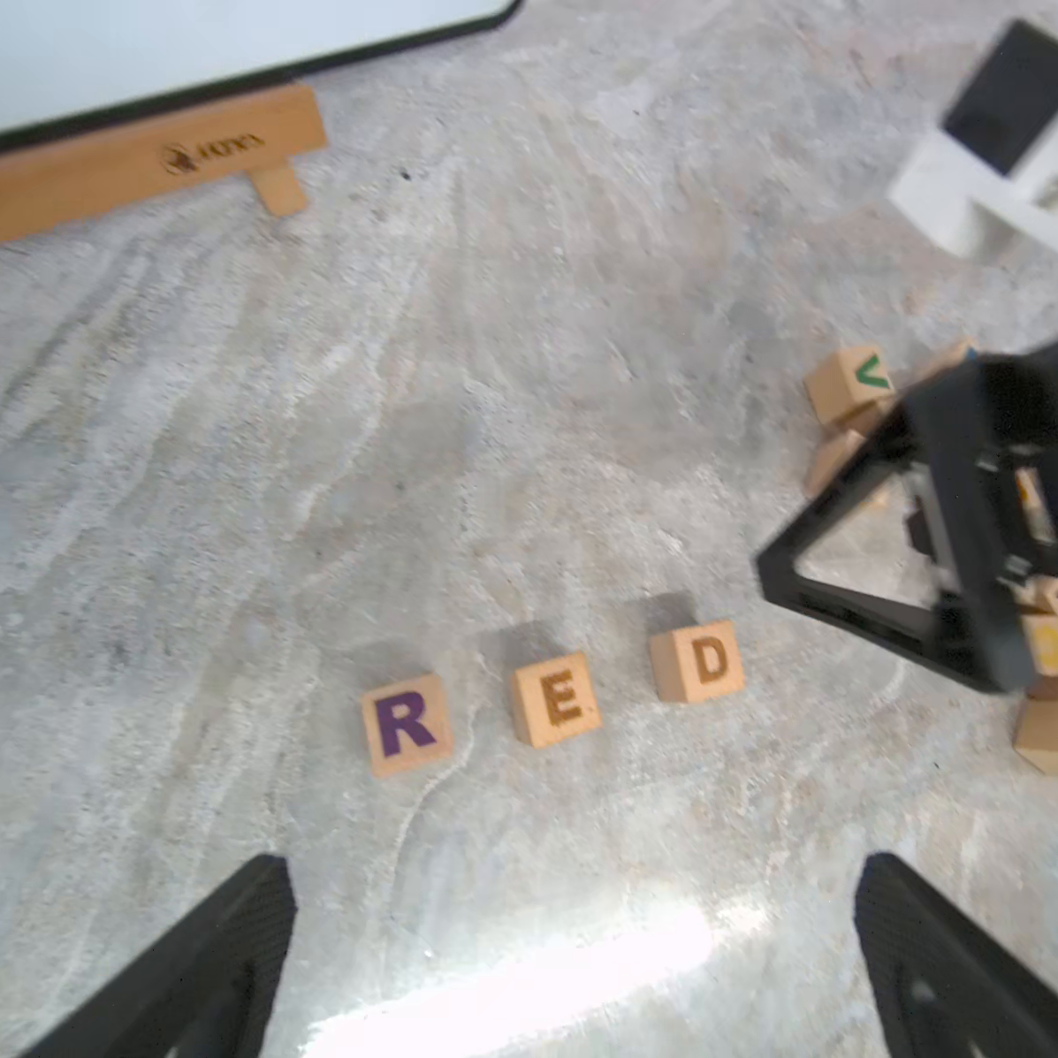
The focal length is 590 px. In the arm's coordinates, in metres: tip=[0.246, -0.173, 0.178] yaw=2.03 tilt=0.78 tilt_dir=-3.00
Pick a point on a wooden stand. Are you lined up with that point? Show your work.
Wooden stand: at (18, 183)
Where the gripper would land if lowered vertically: (462, 772)
Gap right in the picture ≈ -0.160 m
Gap up in the picture ≈ 0.180 m
Picture right, in the arm's axes = (cos(yaw), sin(yaw)) = (cos(2.03), sin(2.03)) = (-0.443, 0.896)
Picture up, in the arm's axes = (-sin(yaw), cos(yaw)) = (-0.896, -0.443)
Move = gap right × picture right + gap up × picture up = -0.160 × (-0.443, 0.896) + 0.180 × (-0.896, -0.443) = (-0.090, -0.223) m
Target = tip + move = (0.246, -0.173) + (-0.090, -0.223) = (0.156, -0.396) m
Length of the move = √((-0.090)² + (-0.223)²) = 0.240 m
Lined up (within 0.02 m)? 0.240 ≥ 0.02, so no
